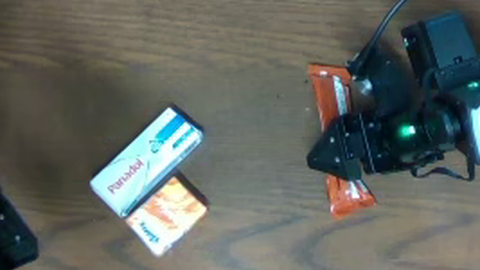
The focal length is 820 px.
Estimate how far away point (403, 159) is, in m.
0.83
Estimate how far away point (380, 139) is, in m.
0.83
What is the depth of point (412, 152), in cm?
81.1
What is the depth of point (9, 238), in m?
0.53
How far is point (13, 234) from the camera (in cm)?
53.2
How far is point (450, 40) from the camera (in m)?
0.75
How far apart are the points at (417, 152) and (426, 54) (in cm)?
10.0
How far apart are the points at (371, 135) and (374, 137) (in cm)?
0.5
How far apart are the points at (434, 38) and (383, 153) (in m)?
0.14
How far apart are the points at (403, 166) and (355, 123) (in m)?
0.07
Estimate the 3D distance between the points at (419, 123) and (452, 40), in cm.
9.0
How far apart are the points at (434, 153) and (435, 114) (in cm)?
9.9
